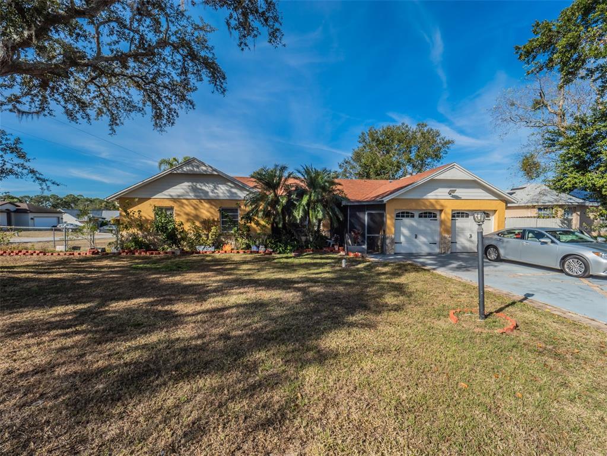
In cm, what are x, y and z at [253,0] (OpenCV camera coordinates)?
(-158, -722, 801)

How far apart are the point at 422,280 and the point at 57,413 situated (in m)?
7.73

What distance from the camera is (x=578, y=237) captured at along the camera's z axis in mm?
8078

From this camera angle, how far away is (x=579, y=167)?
1238cm

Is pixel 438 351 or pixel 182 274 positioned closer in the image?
pixel 438 351

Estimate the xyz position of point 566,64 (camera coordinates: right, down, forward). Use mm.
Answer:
(12918, -8034, 12406)

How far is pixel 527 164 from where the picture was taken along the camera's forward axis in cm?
1683

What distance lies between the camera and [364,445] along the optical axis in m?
2.06

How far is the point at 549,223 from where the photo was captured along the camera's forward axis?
17703 millimetres

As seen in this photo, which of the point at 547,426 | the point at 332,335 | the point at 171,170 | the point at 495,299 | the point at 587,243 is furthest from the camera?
the point at 171,170

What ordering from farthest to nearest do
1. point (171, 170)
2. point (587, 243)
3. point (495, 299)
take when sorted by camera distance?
point (171, 170), point (587, 243), point (495, 299)

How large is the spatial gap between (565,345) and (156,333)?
20.1 ft

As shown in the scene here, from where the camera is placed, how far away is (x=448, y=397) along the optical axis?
258 cm

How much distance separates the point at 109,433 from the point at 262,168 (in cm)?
1087

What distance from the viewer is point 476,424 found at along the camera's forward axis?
2.25 meters

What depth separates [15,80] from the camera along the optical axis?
889cm

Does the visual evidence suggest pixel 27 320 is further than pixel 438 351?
Yes

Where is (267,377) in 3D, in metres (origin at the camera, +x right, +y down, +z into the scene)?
(-0.41, 1.72, 2.89)

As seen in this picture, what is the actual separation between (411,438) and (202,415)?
185 cm

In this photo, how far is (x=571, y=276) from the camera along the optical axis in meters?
7.57

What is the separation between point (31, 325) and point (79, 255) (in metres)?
9.38

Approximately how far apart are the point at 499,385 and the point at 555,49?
18.2 m

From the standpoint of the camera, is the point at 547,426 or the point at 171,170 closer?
the point at 547,426
